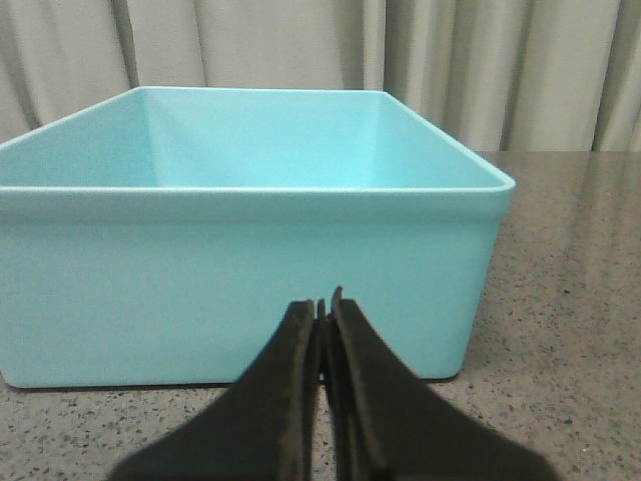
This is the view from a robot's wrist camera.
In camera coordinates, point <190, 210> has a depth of 0.193 metres.
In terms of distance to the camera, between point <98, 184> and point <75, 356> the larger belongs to point <98, 184>.
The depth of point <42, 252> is 0.199 metres.
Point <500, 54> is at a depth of 0.658 metres.
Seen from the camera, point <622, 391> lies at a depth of 0.238 metres.
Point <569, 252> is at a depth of 0.384 metres.
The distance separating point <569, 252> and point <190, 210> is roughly 0.311 metres.
